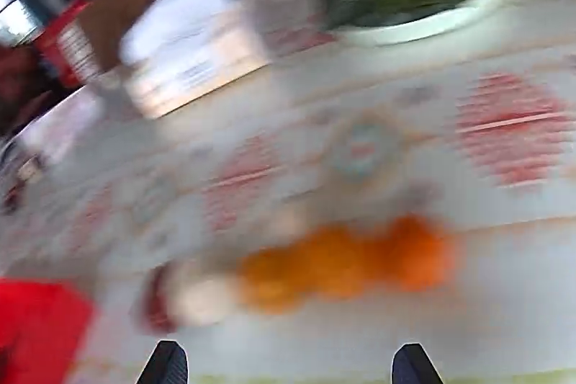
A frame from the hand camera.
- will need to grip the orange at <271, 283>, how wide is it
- 0.029 meters
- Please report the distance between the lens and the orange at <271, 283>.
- 0.198 meters
